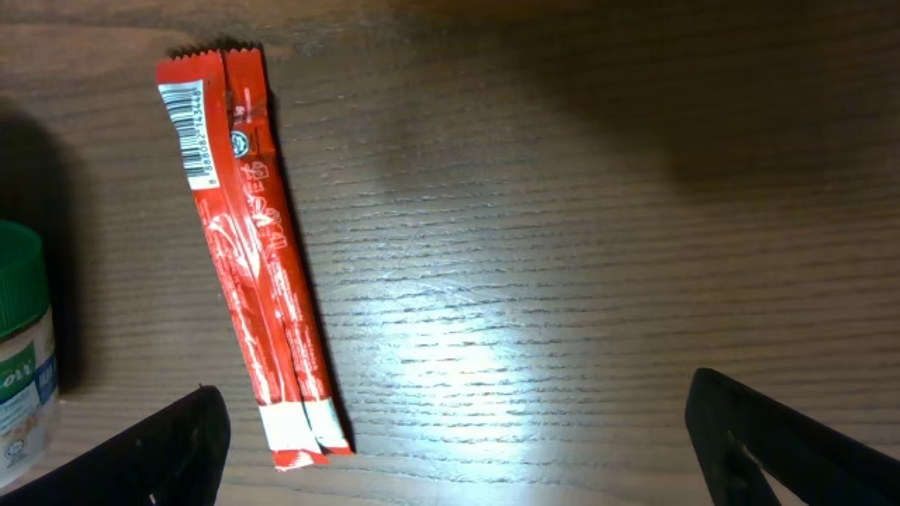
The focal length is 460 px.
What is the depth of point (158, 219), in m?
0.161
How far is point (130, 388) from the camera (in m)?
0.188
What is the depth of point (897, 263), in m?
0.137
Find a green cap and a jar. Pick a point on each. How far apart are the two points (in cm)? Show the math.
Green cap: pixel (23, 274), depth ≈ 15.1 cm
Jar: pixel (30, 398), depth ≈ 15.9 cm
Gap in the image plane ≈ 4.4 cm
Depth gap = 15.9 - 15.1 = 0.8 cm
Distance = √(gap in the image plane² + depth gap²) = √(4.4² + 0.8²) = 4.5 cm
